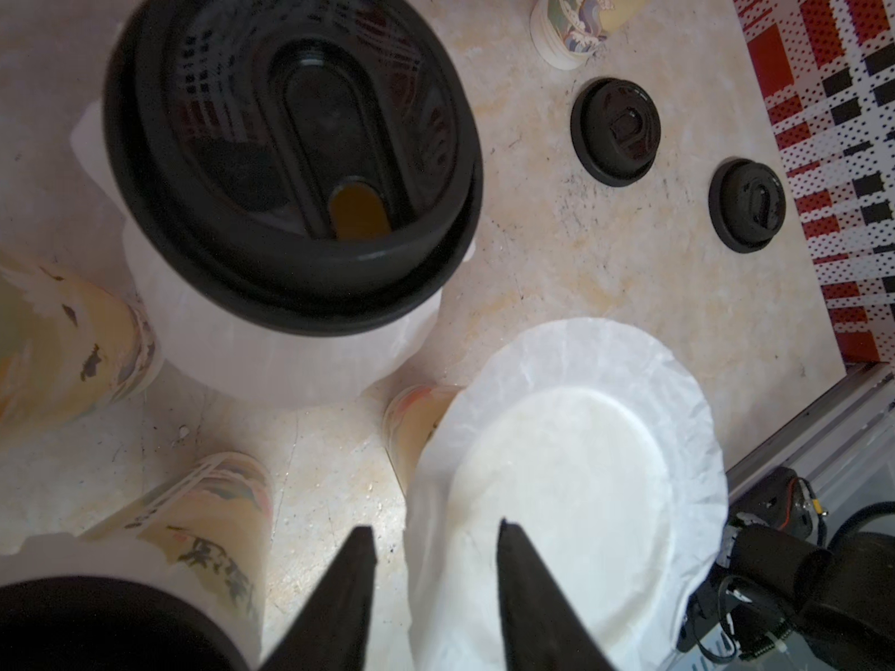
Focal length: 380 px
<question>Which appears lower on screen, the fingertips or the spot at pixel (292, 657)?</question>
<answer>The spot at pixel (292, 657) is lower in the image.</answer>
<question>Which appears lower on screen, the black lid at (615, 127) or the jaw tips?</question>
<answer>In the camera image, the jaw tips appear lower than the black lid at (615, 127).</answer>
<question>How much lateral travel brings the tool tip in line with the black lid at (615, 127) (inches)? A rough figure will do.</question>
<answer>Approximately 6 in to the right.</answer>
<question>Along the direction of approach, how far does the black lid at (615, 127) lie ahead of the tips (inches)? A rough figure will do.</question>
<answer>12 in ahead.</answer>
